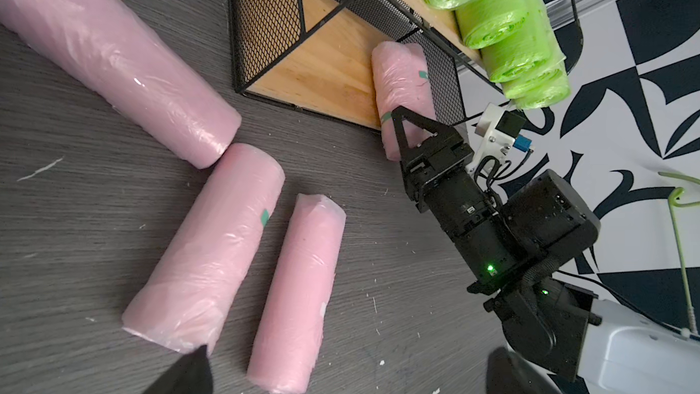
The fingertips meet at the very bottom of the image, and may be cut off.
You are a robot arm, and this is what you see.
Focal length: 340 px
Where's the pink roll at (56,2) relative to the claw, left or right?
Left
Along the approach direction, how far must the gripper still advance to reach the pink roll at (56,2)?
5.3 inches
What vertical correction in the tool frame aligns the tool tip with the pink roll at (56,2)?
Up by 3.4 inches
